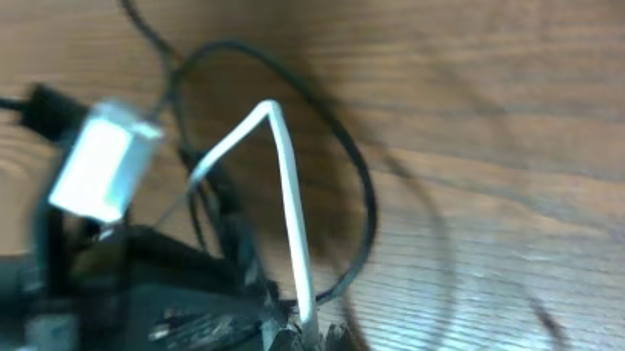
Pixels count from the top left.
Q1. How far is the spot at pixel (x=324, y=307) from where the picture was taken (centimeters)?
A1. 28.2 cm

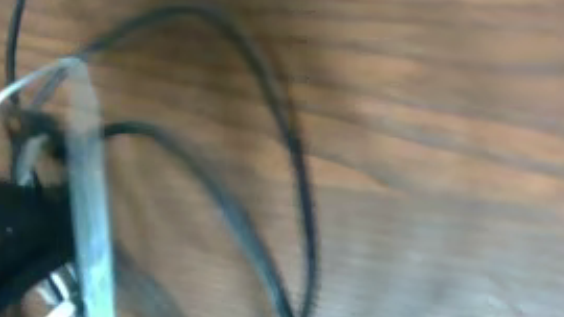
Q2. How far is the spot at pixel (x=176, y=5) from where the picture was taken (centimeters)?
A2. 33.5 cm

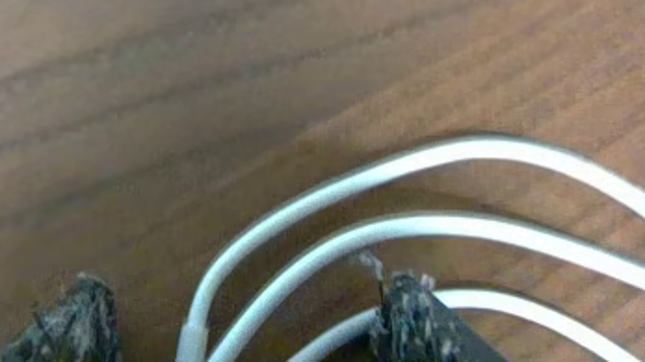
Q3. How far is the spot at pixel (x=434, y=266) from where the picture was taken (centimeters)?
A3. 11.2 cm

